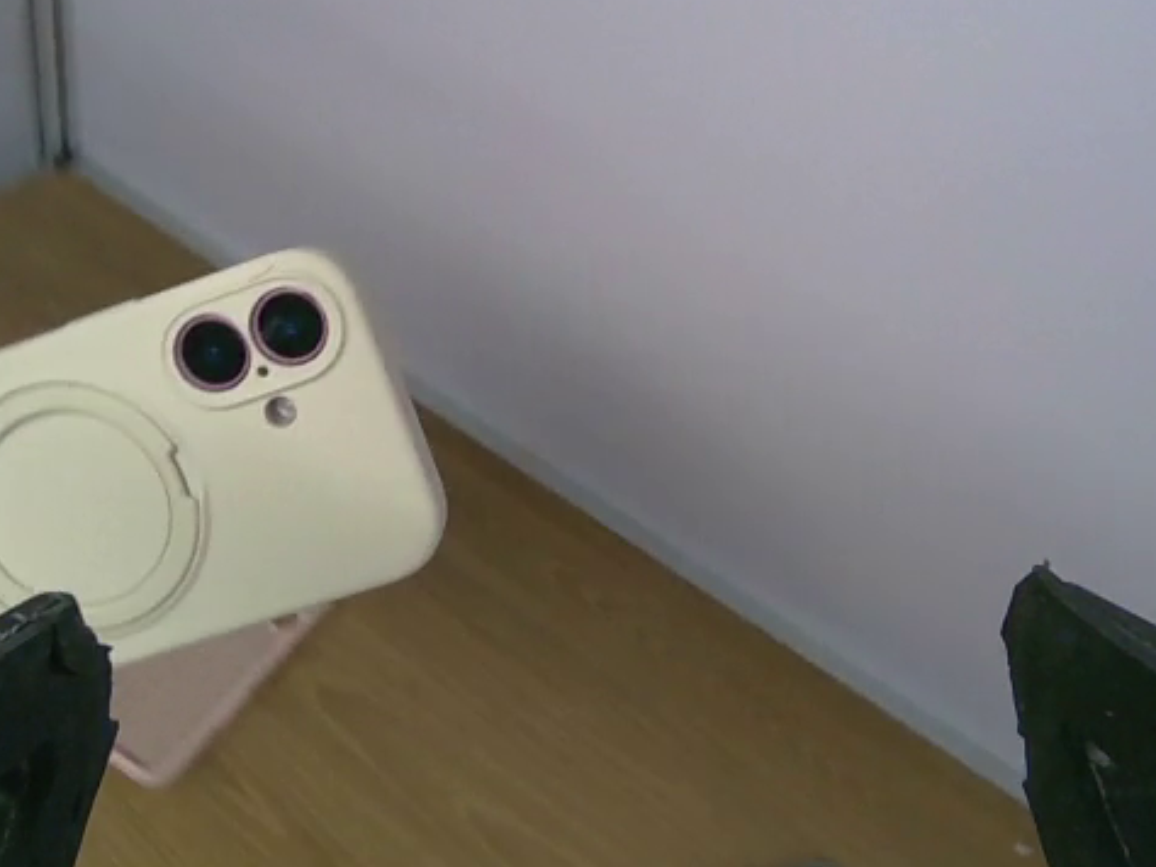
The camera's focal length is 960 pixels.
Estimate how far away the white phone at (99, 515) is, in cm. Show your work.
Physical span ≈ 7.2 cm
Edge pixels: (40, 337), (147, 656)
Span in the image = √((147 - 40)² + (656 - 337)²) = 336 px
Depth = focal length · physical span / span in the image = 960 · 7.2 / 336 = 20.6 cm
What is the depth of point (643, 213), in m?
0.599
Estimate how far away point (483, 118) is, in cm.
63.5
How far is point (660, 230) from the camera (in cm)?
59.7
